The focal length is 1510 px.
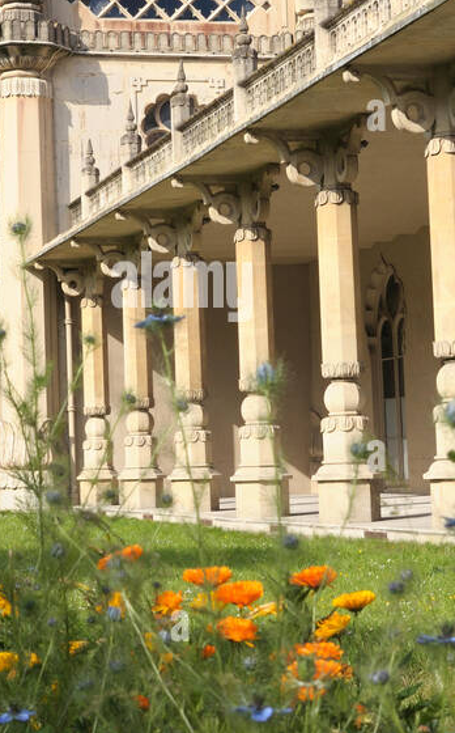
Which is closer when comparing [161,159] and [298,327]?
[161,159]

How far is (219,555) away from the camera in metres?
6.25

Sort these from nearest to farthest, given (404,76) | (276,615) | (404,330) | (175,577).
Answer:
(276,615) < (175,577) < (404,76) < (404,330)

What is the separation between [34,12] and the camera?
3236cm

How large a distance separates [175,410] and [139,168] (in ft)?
71.4

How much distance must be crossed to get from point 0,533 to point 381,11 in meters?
8.65

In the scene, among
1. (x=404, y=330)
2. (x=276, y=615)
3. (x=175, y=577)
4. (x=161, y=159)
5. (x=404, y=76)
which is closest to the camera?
(x=276, y=615)

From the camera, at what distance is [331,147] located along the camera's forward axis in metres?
18.5

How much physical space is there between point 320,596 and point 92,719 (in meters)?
4.12

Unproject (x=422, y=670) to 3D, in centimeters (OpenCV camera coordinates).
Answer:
(63, 98, 488)

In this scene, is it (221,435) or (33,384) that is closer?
(33,384)

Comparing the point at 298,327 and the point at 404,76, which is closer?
the point at 404,76

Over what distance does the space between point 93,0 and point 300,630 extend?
32026 millimetres

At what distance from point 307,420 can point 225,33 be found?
9075 millimetres

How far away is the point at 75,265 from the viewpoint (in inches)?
1204

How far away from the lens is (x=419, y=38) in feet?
46.6

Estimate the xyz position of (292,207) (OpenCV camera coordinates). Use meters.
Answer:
(1.06, -2.62, 24.89)

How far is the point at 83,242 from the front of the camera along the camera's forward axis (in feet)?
91.8

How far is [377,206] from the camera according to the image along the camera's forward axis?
2551 centimetres

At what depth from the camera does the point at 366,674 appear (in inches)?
124

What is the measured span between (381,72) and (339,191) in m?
3.14

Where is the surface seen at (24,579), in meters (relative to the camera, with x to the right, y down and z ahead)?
(-0.50, 0.52, 3.71)

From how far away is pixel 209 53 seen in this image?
34076mm
